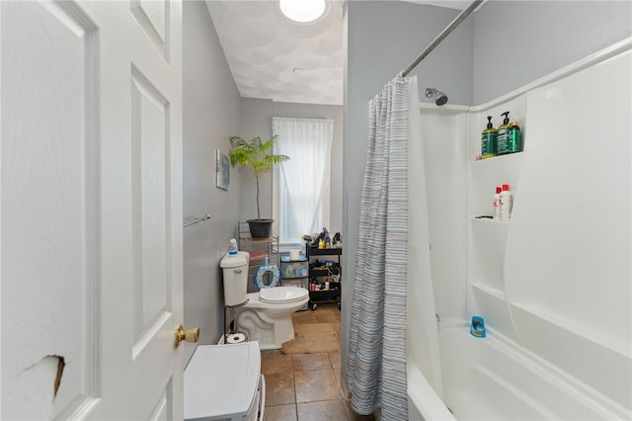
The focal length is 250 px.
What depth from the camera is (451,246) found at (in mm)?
1711

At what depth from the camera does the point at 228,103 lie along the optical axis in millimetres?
2518

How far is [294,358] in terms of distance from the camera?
2148 millimetres

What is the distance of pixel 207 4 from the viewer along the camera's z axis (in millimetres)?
1717

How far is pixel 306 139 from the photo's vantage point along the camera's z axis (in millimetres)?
3316

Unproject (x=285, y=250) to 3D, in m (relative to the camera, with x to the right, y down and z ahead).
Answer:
(-0.40, 0.54, 3.35)

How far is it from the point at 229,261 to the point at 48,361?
74.2 inches

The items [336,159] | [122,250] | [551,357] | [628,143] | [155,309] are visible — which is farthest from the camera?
[336,159]

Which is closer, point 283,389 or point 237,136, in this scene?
point 283,389

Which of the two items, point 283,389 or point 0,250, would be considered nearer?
point 0,250

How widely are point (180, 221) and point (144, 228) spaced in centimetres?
25

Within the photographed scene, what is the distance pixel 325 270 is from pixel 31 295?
3029 mm

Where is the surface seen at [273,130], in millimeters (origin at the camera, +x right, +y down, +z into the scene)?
(-558, -1034, 3248)

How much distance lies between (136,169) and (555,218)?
1.64 metres

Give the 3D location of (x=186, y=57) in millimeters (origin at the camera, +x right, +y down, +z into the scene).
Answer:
(-713, -838, 1372)

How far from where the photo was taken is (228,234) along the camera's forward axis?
2.54m

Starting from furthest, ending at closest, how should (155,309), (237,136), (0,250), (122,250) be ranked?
1. (237,136)
2. (155,309)
3. (122,250)
4. (0,250)

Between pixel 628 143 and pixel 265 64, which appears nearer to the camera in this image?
pixel 628 143

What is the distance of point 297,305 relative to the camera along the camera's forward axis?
2227mm

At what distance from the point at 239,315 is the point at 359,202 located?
5.03 feet

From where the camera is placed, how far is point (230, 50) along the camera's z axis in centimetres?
222

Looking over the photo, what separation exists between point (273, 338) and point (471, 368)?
1.58 meters

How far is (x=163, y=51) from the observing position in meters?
0.67
